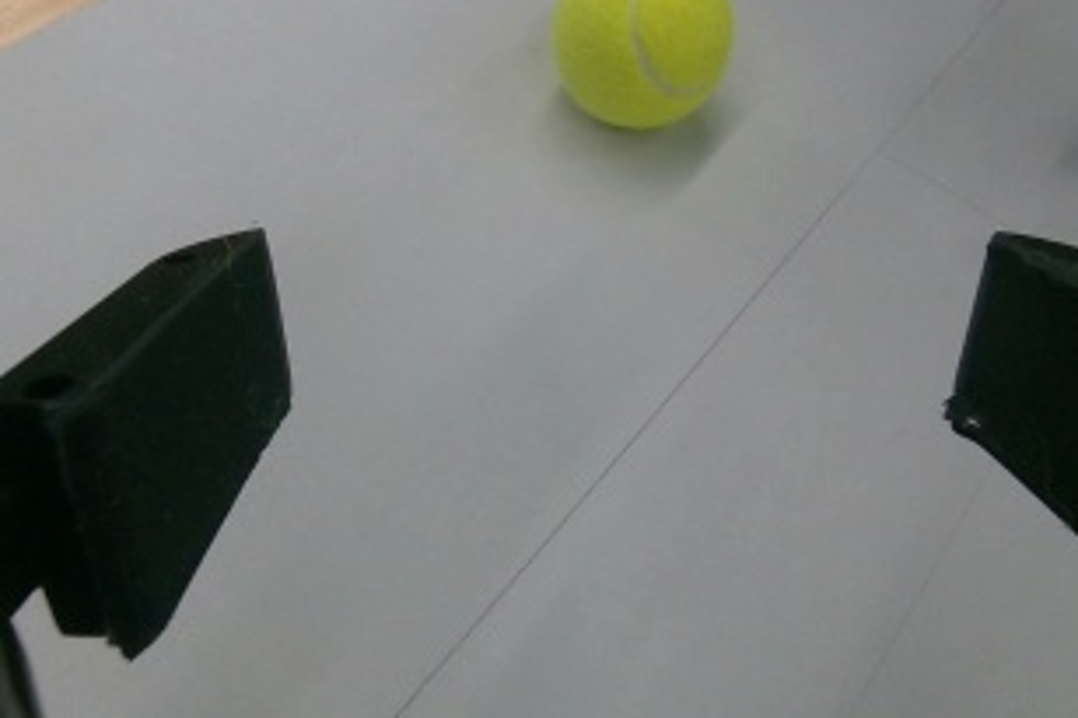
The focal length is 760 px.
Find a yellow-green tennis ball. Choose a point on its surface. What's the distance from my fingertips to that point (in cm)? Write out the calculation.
Where the fingertips would meet: pixel (607, 300), depth ≈ 10.8 cm
Yellow-green tennis ball: pixel (642, 15), depth ≈ 25.1 cm
Forward = object depth − fingertip depth = 25.1 − 10.8 = 14.3 cm
Right of the fingertips ≈ 1.8 cm
Down from the fingertips ≈ -10.0 cm
Total distance = √(forward² + right² + down²) = √(14.3² + 1.8² + (-10.0)²) = 17.5 cm
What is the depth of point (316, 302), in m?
0.255
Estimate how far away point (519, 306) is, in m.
0.259
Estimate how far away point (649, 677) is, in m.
0.203
